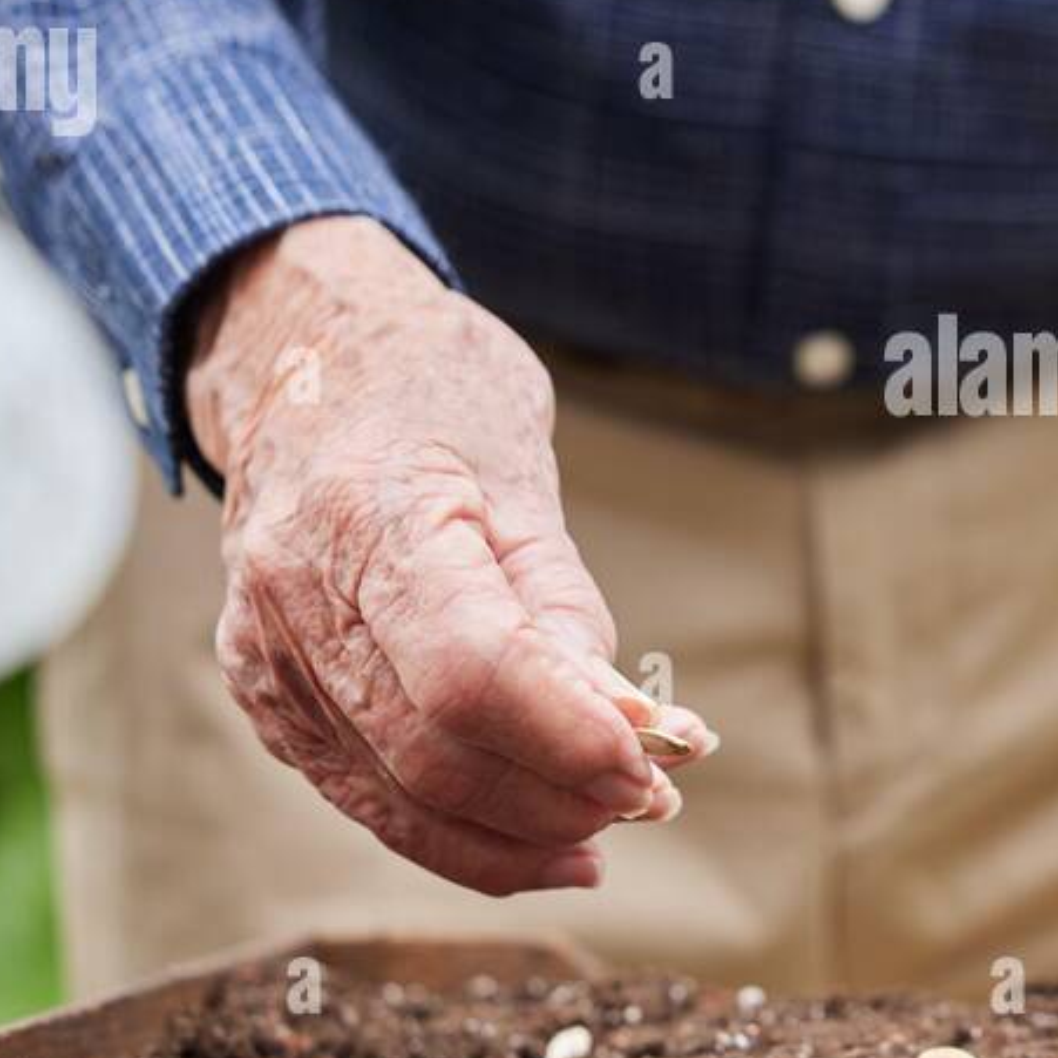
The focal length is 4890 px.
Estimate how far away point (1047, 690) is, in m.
1.546
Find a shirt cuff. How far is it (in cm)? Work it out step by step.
Location: (200, 207)
Endpoints: (104, 331), (317, 73)
Size in pixels = sqrt((317 - 104)^2 + (331 - 73)^2) = 335 px
True size: about 8.0 cm
Distance = focal length * true size / size in pixels = 4890 * 8.0 / 335 = 116.8 cm
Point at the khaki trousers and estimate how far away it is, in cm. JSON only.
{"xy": [941, 744], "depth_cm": 153.3}
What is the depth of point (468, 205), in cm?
141.6
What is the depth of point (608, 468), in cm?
148.0
